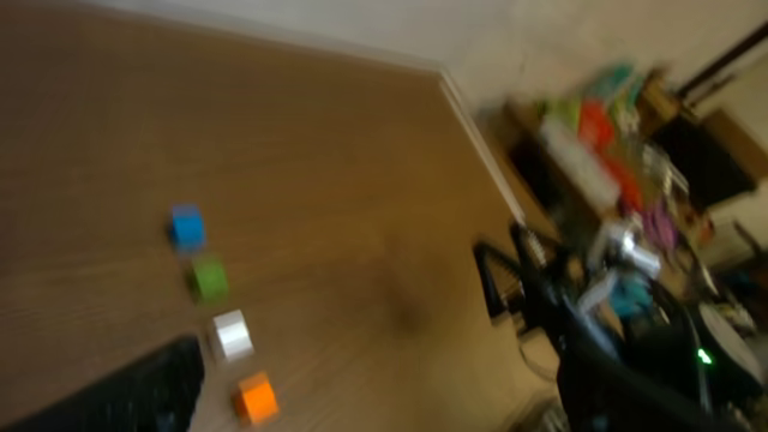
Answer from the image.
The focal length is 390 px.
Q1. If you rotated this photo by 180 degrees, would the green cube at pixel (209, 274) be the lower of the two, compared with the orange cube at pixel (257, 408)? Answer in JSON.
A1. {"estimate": "yes"}

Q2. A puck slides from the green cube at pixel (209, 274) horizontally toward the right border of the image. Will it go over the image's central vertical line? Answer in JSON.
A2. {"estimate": "yes"}

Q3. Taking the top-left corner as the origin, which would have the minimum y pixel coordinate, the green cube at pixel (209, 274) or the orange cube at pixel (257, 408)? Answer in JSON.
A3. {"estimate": "the green cube"}

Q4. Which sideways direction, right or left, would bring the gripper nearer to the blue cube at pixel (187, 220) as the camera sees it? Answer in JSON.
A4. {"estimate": "left"}

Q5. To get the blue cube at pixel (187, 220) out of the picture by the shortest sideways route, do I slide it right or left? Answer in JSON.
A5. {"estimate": "left"}

